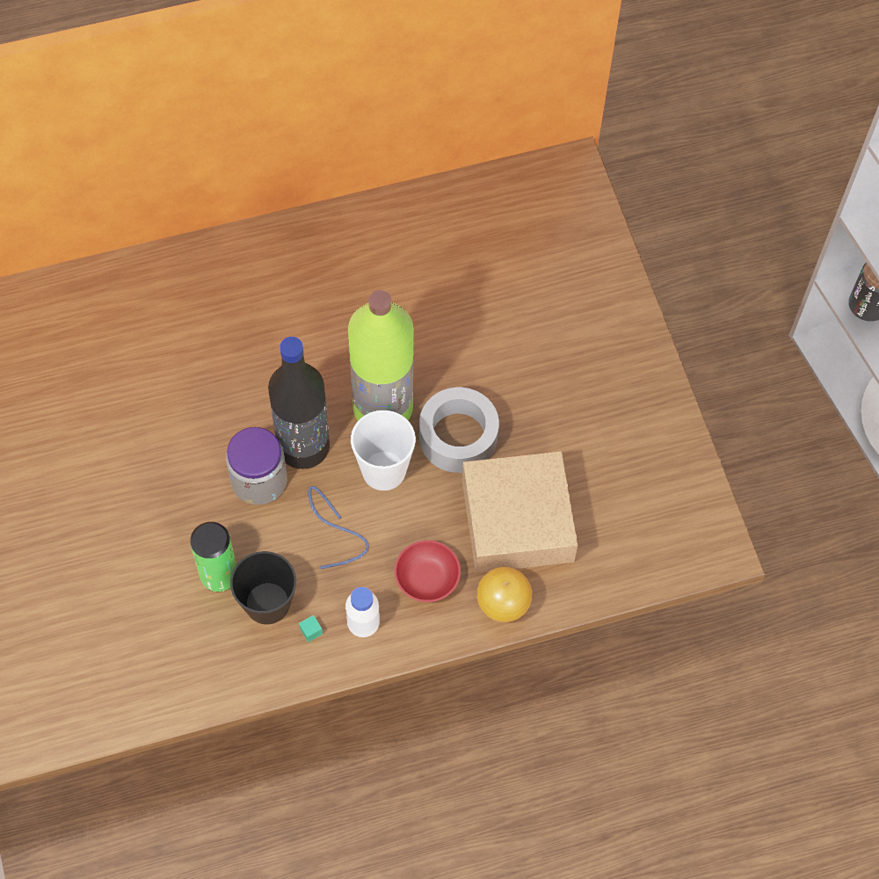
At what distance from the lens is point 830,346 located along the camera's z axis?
3.447m

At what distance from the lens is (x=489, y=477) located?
8.379ft

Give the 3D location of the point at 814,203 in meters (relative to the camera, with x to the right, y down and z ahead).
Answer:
(0.738, -0.464, 3.596)

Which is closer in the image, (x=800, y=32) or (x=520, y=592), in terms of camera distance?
(x=520, y=592)

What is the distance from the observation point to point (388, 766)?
10.168ft

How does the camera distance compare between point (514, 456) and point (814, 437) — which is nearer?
point (514, 456)

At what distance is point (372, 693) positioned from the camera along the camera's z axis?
10.349 ft

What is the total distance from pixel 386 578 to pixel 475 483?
182mm

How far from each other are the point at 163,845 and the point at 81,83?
1306mm

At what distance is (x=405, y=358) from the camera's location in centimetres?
247.7

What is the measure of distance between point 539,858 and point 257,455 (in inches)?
37.20

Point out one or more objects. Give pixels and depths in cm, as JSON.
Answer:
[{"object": "block", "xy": [310, 628], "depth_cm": 249.8}]

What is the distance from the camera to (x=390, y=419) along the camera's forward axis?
8.408 ft

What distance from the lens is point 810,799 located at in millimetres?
3086

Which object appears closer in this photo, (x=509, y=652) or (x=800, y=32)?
(x=509, y=652)

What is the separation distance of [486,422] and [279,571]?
0.367 metres

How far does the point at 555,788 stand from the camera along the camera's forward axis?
10.131ft

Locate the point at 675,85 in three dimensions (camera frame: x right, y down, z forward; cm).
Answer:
(47.9, -71.9, 371.2)
